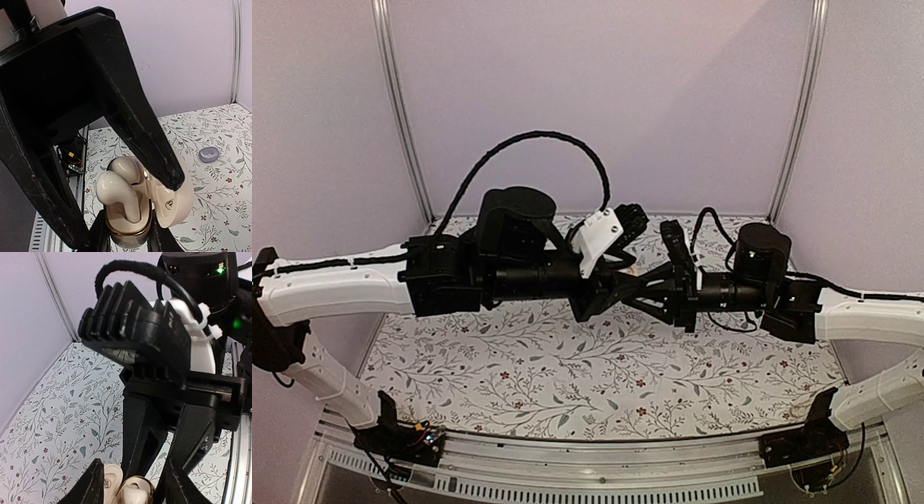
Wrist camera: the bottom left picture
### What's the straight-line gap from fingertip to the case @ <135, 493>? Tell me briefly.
Straight-line range from the fingertips to the case @ <135, 493>: 0.017 meters.

